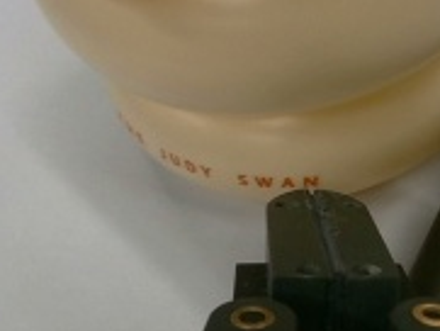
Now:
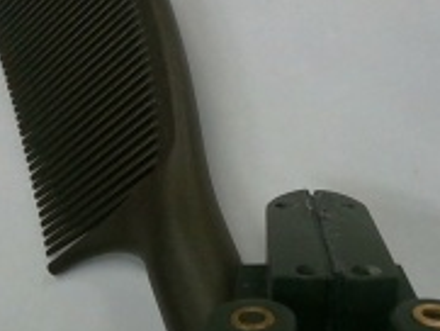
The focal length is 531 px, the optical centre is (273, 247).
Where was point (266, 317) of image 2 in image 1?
on the gripper
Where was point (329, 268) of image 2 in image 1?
on the gripper
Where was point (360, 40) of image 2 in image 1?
out of view
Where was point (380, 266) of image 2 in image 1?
on the gripper
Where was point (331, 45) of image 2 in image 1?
out of view
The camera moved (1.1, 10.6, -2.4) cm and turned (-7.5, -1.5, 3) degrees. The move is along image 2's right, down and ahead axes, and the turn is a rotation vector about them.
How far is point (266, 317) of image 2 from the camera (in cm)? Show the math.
In image 1: it moves with the camera, so can't triangulate
Depth by eye ≈ 7.3 cm
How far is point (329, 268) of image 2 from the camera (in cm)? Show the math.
In image 1: it moves with the camera, so can't triangulate
Depth by eye ≈ 8.0 cm
